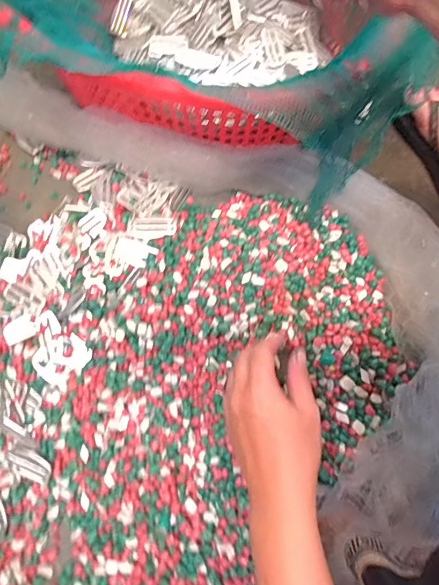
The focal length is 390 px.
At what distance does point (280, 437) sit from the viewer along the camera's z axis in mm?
308

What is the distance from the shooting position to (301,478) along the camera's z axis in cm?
30.2

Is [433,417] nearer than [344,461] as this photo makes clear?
Yes

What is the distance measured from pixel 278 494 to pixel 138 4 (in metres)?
0.693

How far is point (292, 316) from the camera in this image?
0.532m

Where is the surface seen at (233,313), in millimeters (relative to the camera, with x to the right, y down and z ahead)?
(17, 25, 516)

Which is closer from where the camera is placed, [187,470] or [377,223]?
[187,470]

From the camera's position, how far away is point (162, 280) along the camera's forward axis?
1.674 feet

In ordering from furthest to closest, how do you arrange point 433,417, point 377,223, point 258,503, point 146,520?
point 377,223 → point 146,520 → point 433,417 → point 258,503

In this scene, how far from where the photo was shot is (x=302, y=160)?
540 mm

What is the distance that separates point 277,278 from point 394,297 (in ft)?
0.484

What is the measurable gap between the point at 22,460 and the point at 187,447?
0.638 ft

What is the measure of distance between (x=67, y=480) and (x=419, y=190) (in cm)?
60.8

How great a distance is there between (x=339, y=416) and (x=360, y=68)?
38.7 centimetres

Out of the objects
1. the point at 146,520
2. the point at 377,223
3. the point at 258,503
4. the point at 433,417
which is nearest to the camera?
the point at 258,503

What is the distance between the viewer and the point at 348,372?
0.507m

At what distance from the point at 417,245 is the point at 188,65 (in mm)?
407

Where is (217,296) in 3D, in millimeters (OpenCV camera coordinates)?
(-3, 3, 511)

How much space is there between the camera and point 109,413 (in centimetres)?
48.2

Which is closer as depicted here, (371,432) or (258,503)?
(258,503)

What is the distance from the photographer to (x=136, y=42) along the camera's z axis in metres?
0.578

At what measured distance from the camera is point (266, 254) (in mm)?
522

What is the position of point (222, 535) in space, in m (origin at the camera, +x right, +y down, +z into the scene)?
(0.002, 0.269, 0.472)
